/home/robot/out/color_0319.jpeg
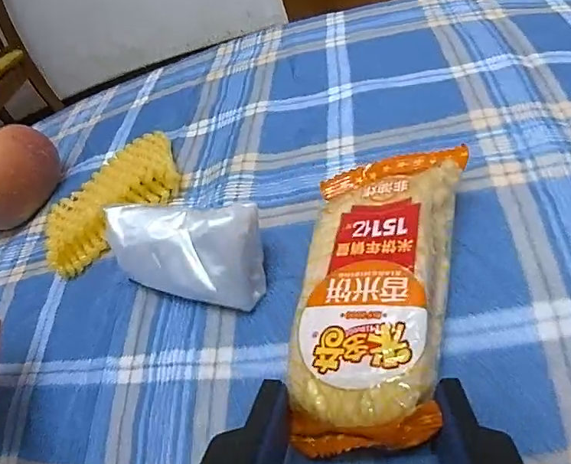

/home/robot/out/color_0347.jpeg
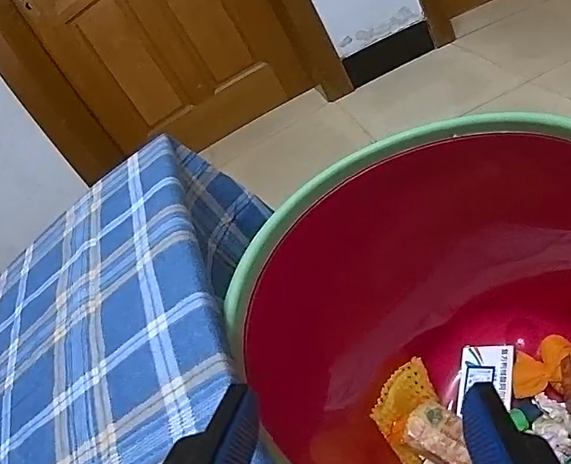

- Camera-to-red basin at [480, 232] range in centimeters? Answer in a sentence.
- From the viewpoint of this photo, the red basin at [480, 232] is 32.5cm away.
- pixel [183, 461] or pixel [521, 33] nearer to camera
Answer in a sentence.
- For pixel [183, 461] versus pixel [521, 33], closer to the camera is pixel [183, 461].
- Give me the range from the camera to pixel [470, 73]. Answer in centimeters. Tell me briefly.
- From the lens, pixel [470, 73] is about 136.4cm away.
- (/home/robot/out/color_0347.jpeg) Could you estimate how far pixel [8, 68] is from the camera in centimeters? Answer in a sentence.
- Relative to the camera, pixel [8, 68] sits at a depth of 129.0cm.
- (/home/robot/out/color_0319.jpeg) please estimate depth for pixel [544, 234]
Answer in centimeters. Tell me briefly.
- The camera's distance to pixel [544, 234] comes out to 14.5cm.
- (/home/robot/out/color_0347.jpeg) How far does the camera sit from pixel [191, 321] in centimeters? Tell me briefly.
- The camera's distance to pixel [191, 321] comes out to 23.4cm.
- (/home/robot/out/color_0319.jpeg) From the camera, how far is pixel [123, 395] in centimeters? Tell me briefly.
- The camera's distance to pixel [123, 395] comes out to 16.4cm.
